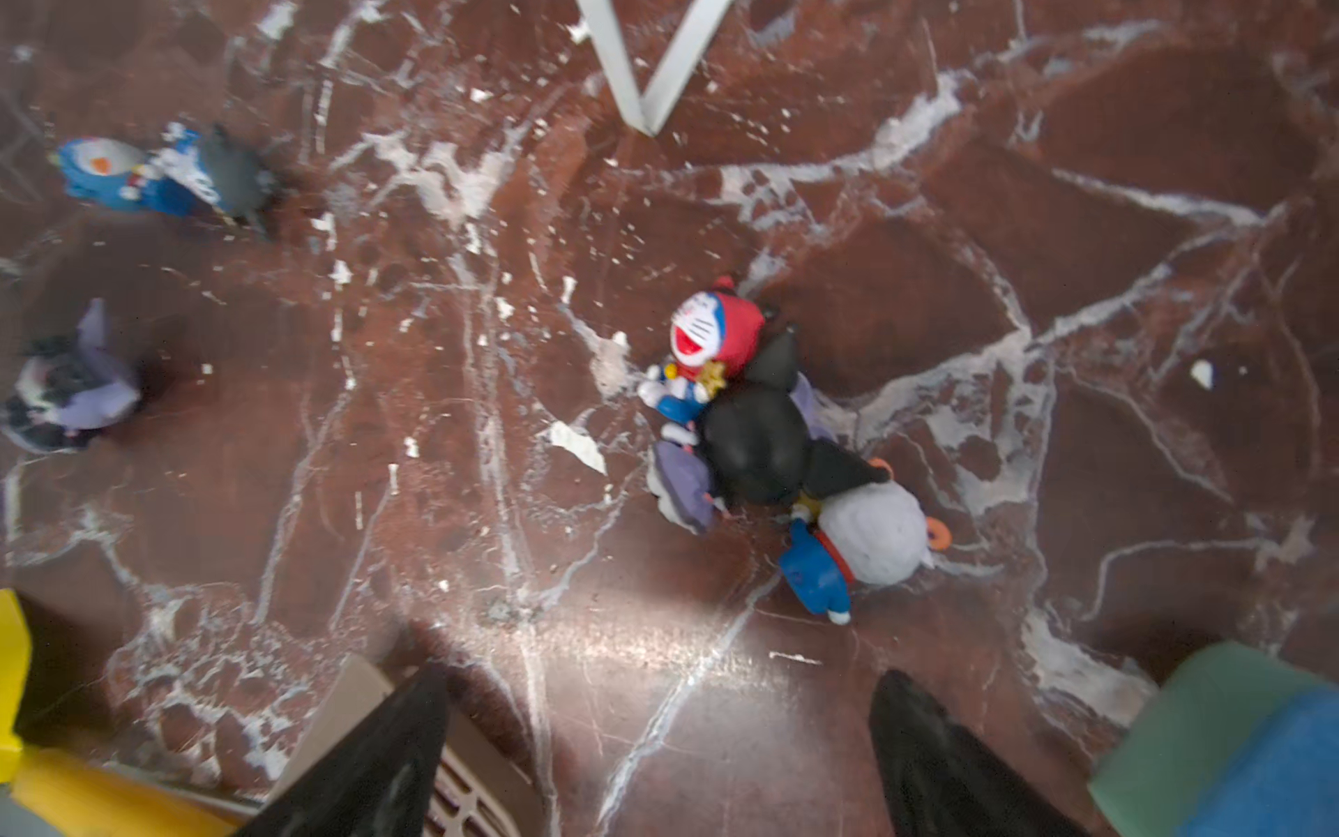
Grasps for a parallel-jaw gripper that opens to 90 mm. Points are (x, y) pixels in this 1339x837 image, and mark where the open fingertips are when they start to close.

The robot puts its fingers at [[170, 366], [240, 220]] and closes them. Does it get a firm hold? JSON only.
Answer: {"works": false, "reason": "finger_hits_object"}

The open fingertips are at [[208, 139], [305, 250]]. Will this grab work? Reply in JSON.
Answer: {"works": false, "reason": "blocked"}

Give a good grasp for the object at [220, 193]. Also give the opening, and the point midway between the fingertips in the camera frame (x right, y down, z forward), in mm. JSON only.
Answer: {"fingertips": [[255, 285], [255, 103]], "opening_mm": 80, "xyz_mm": [-180, -97, 214]}

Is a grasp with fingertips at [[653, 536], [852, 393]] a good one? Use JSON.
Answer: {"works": true}

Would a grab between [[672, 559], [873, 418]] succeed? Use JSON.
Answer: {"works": true}

